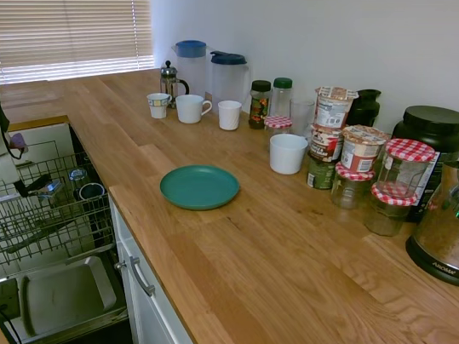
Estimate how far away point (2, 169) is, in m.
0.853
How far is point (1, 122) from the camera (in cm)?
77.5
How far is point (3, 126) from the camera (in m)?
0.787
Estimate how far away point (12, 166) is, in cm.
86.2
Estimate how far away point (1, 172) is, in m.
0.854
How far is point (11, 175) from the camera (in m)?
0.870
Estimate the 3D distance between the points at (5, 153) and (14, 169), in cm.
4.3
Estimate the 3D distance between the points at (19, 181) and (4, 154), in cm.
14.1
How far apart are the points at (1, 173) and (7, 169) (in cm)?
1.6
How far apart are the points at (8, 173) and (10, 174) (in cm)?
0.6
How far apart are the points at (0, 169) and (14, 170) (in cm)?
3.1
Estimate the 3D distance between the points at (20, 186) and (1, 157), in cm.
15.9
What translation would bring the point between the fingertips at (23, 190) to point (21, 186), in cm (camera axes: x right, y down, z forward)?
0.7, -1.0, -2.2
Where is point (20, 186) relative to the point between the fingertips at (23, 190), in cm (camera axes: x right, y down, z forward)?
0.3, -1.0, -2.5
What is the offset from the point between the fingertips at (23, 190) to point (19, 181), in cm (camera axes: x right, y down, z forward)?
0.7, -2.5, -3.7
